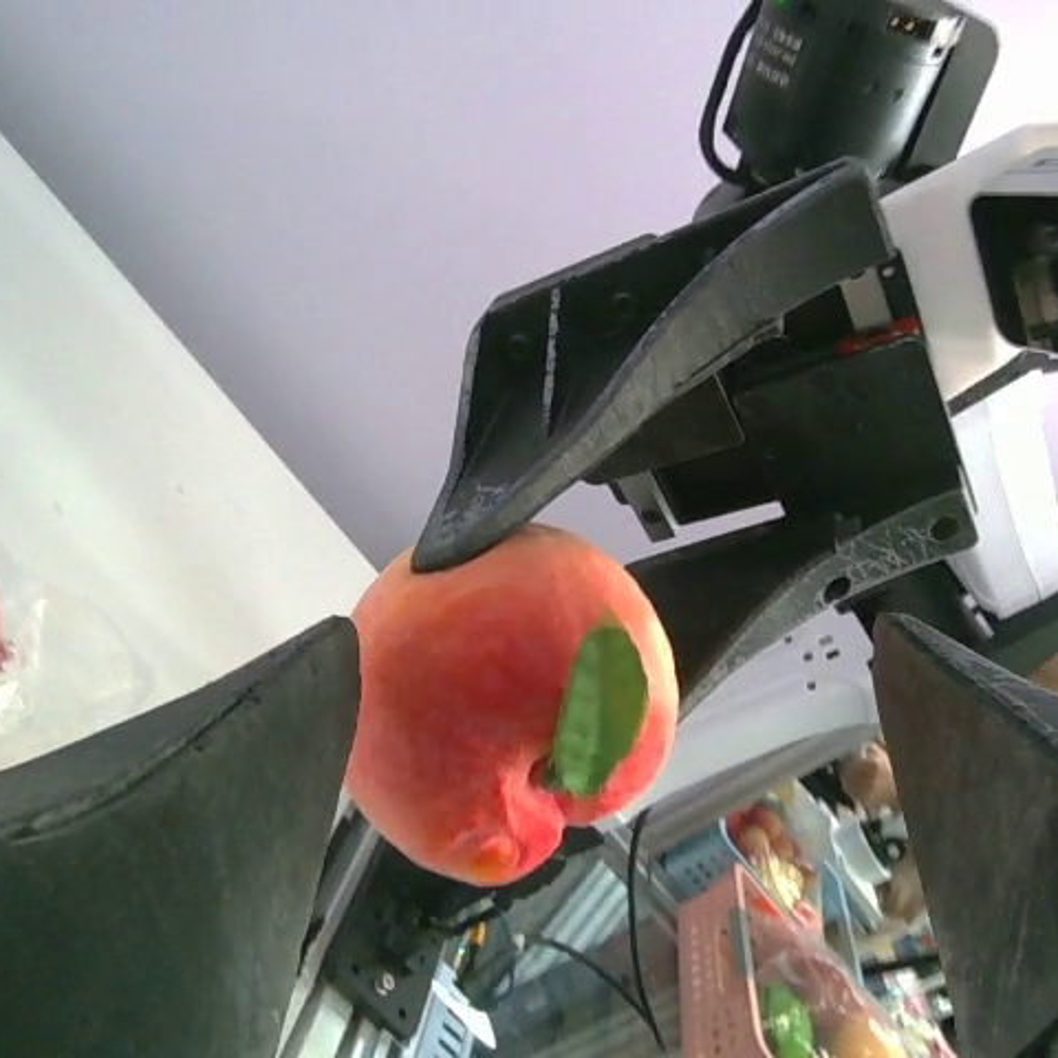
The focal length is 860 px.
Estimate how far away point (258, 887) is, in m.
0.106
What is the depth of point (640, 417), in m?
0.182
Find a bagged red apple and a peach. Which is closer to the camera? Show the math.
Bagged red apple: at (27, 671), depth ≈ 40.5 cm
Peach: at (472, 644), depth ≈ 15.5 cm
Compare the depths: 15.5 < 40.5
Answer: peach
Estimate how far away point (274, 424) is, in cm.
77.6
